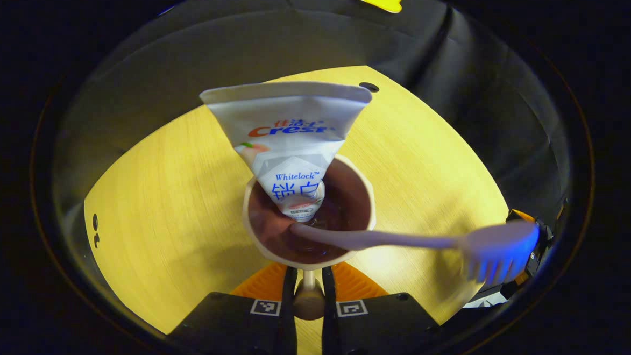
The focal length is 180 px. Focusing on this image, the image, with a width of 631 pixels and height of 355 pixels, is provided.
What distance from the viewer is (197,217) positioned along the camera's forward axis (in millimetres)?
161

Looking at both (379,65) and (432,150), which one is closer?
(432,150)

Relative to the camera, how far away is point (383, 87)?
36.0cm

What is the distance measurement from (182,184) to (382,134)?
319mm

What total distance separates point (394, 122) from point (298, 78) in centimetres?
23.5

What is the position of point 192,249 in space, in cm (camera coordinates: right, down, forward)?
(-13.7, 9.2, 14.1)

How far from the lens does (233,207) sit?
175 millimetres

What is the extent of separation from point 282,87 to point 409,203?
23.5cm

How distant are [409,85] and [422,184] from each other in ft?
2.08

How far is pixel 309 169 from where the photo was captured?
0.244 feet

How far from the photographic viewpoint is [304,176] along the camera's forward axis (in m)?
0.08

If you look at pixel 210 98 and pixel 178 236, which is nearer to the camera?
pixel 210 98

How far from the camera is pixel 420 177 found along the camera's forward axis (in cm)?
23.9

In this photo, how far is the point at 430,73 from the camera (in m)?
0.45

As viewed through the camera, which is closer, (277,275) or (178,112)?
(277,275)

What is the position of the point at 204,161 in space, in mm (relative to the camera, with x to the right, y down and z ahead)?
(-154, -27, 202)

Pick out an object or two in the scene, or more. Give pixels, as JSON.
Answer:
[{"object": "pale plastic toothbrush", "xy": [414, 241]}]

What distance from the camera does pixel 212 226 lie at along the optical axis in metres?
0.16
